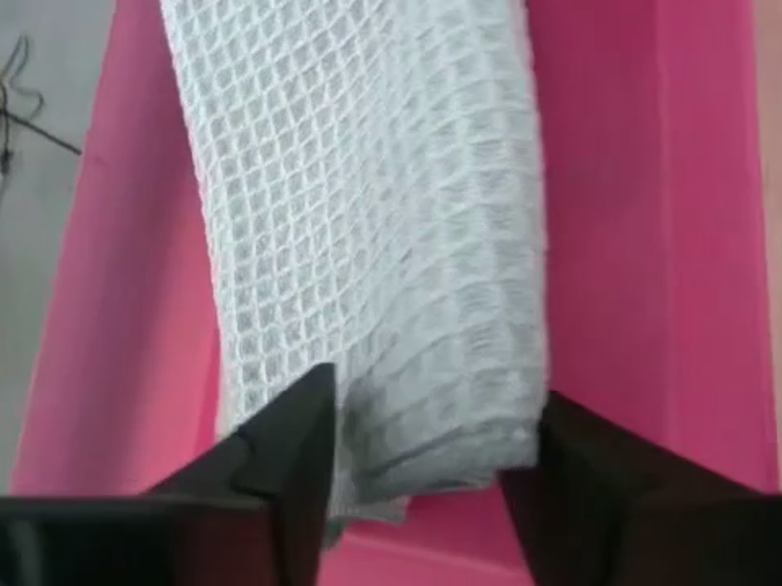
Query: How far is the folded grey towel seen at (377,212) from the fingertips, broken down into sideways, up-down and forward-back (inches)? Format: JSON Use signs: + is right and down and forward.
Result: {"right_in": -0.3, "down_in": -1.3, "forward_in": 0.7}
